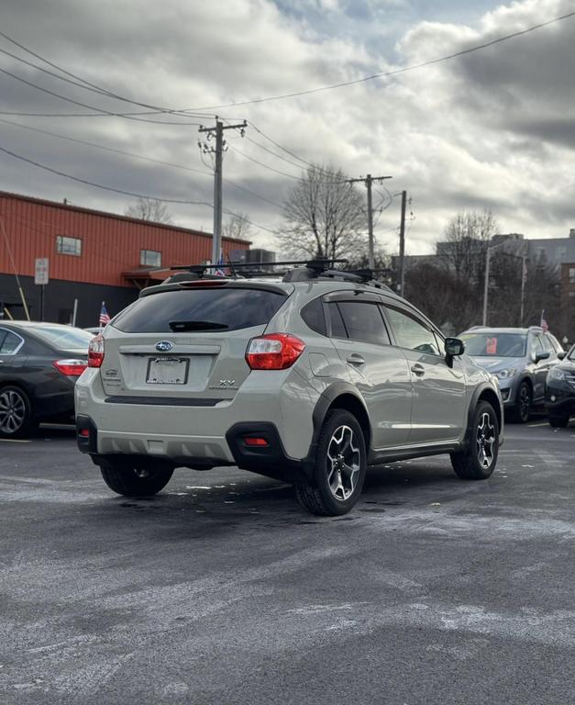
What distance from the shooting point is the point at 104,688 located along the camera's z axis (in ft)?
11.1

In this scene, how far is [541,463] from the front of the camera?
10.5 metres

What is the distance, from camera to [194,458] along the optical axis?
21.3ft

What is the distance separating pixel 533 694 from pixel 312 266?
14.8 ft

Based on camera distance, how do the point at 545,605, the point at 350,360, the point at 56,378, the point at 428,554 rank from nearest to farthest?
the point at 545,605 → the point at 428,554 → the point at 350,360 → the point at 56,378

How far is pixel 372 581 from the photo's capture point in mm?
4957

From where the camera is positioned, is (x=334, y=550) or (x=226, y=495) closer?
(x=334, y=550)

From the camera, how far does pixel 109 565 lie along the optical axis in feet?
17.3

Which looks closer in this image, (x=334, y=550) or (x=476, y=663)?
(x=476, y=663)

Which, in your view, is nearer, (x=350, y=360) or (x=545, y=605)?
(x=545, y=605)

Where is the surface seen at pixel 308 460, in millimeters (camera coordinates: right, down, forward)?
(141, 722, 6449)

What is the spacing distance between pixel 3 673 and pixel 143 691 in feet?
1.85

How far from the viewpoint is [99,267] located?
46.9m

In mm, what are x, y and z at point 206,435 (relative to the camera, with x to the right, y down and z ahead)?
(-535, 550, 6379)

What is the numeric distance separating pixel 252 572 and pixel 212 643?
1.23 metres

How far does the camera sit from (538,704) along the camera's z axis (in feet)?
10.8

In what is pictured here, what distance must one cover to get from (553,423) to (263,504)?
32.4 ft

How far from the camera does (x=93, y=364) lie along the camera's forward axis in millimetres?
7105

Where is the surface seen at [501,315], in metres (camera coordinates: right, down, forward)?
(15.31, -2.66, 68.94)

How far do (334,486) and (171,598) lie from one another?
2.39m

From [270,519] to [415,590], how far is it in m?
2.12

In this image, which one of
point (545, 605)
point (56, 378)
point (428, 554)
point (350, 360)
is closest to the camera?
point (545, 605)

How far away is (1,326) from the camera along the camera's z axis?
1302cm
